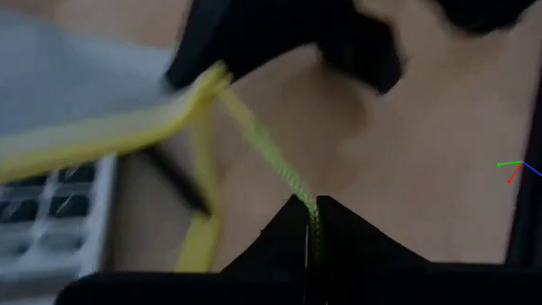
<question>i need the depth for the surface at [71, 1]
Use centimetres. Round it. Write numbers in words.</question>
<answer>twenty-two centimetres</answer>
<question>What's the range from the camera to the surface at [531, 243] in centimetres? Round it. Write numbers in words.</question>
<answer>eighteen centimetres</answer>
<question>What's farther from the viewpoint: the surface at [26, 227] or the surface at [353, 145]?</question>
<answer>the surface at [353, 145]</answer>
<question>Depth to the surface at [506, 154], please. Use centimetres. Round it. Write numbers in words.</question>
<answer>twenty-one centimetres</answer>
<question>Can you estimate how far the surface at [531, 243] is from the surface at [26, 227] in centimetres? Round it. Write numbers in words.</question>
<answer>twenty-nine centimetres</answer>
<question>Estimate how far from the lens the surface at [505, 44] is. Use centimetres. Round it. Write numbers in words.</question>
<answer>twenty-six centimetres</answer>
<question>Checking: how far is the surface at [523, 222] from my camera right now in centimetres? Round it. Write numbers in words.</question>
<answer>nineteen centimetres</answer>
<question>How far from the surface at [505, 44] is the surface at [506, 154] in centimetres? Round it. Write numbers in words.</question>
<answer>twelve centimetres</answer>
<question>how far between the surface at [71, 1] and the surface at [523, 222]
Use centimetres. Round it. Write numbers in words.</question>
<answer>thirty-five centimetres</answer>
